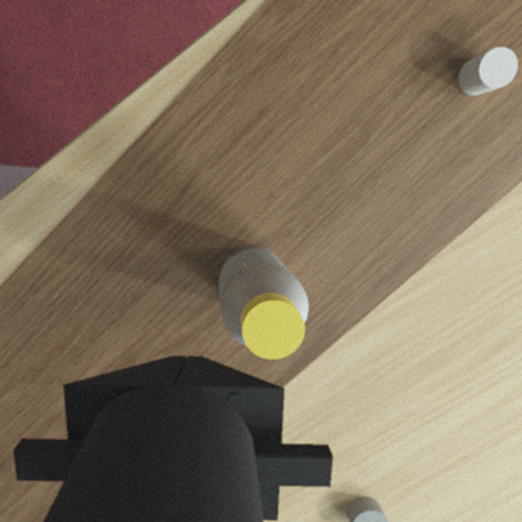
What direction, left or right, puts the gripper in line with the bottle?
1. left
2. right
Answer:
2. right
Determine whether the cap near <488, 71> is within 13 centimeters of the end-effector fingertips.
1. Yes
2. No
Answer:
2. No
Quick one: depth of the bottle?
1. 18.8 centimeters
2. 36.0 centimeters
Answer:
1. 18.8 centimeters
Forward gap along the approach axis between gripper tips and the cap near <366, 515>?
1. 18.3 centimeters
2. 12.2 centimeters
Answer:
2. 12.2 centimeters
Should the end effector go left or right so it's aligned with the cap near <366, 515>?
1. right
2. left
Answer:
1. right
